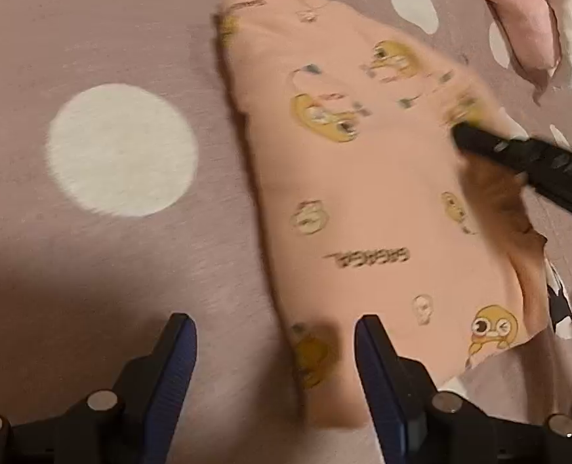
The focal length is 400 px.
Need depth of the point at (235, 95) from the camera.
It's 19.1 cm away.
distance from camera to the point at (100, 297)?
Its depth is about 12.5 cm.
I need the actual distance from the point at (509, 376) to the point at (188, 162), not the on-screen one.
The distance is about 21.9 cm.
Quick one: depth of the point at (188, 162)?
About 16.9 cm from the camera.
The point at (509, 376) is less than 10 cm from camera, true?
Nope.
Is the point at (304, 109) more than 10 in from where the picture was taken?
Nope.
